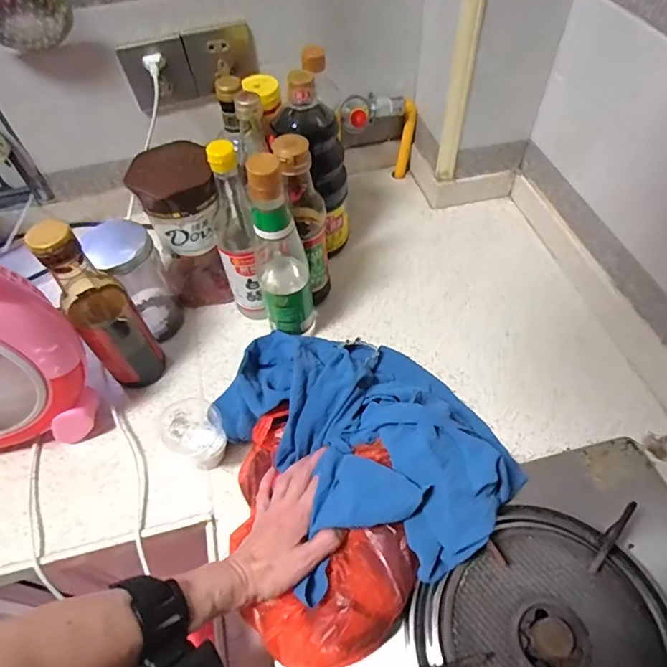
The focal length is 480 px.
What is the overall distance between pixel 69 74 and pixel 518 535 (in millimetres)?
768

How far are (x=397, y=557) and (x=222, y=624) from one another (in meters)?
0.181

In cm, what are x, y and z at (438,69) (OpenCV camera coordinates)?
(16.3, -41.0, 73.7)

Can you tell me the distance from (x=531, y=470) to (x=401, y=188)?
1.735ft

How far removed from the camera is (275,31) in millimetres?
647

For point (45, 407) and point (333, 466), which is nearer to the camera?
point (333, 466)

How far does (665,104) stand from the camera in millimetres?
495

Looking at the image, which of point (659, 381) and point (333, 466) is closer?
point (333, 466)

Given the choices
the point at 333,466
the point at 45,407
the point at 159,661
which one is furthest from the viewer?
the point at 45,407

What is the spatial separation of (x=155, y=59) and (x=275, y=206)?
1.051 ft

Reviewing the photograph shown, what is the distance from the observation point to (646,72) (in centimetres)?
51.2

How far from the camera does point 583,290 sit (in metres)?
0.670

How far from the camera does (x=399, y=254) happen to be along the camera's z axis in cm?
73.4

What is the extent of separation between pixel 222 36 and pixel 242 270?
33.2 centimetres

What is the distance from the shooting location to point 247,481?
0.521m

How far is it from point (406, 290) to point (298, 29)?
1.274 feet

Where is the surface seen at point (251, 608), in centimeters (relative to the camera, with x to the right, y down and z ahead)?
(-7.3, 24.5, 42.3)

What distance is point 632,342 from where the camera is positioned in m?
0.603

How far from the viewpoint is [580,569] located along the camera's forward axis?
0.433 metres

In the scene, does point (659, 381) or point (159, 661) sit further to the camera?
point (659, 381)

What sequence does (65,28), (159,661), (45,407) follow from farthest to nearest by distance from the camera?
(65,28)
(45,407)
(159,661)

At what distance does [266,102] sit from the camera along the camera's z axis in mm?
593

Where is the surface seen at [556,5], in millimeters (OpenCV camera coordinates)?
(275, -405, 587)
